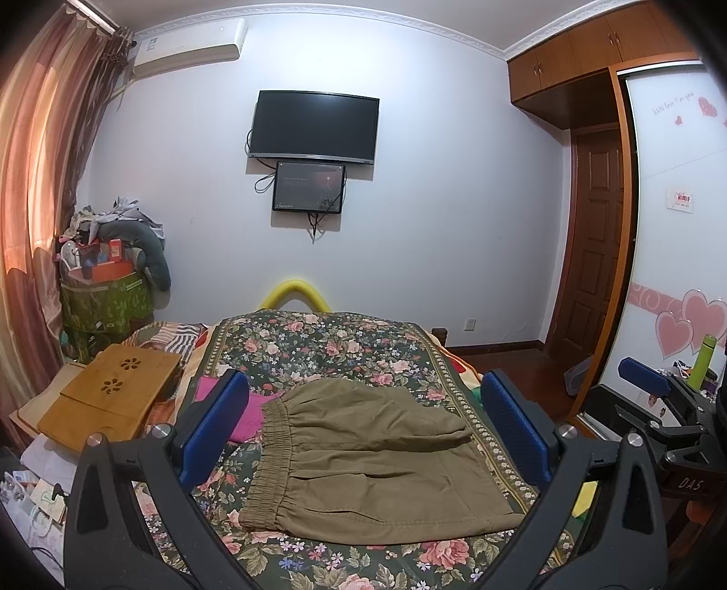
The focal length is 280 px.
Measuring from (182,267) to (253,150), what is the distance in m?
0.840

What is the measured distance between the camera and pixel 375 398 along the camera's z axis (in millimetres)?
545

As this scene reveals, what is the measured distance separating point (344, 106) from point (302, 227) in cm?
77.8

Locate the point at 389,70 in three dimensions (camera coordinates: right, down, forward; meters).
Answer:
(0.160, -1.461, 1.391)

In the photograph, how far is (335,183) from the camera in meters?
1.479

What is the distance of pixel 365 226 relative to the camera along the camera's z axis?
1.662m

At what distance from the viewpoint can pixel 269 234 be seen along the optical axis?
1.562 m

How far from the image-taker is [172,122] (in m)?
1.215

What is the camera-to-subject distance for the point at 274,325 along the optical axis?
906 millimetres

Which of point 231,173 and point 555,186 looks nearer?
point 231,173

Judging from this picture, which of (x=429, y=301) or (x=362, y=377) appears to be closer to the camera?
(x=362, y=377)

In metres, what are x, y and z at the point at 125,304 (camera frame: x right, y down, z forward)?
(-1.318, 0.064, 1.113)

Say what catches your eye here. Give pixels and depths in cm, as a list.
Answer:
- floral quilt [318,350]: 86.0 cm
- olive pants [377,459]: 41.5 cm
- pink cloth [250,418]: 56.1 cm

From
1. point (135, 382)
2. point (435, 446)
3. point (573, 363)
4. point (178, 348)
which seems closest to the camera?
point (435, 446)

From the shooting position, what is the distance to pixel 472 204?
175.6 centimetres

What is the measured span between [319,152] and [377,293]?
944mm

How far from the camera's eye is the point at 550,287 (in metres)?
2.119

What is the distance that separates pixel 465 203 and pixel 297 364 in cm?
153.5
